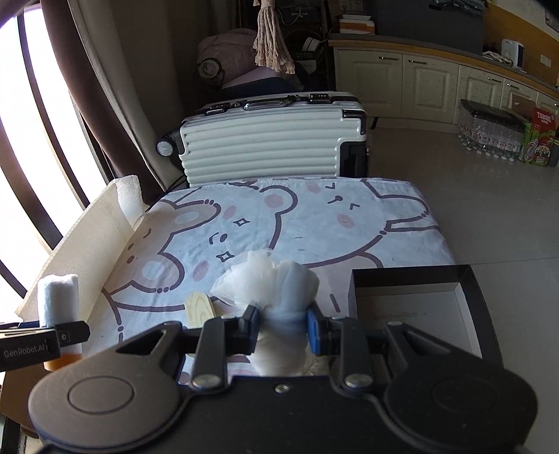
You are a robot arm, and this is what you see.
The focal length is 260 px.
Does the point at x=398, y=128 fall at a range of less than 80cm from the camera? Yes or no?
No

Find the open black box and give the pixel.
x=468, y=304

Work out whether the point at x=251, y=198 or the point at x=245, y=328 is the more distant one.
point at x=251, y=198

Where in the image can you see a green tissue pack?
Not in this picture

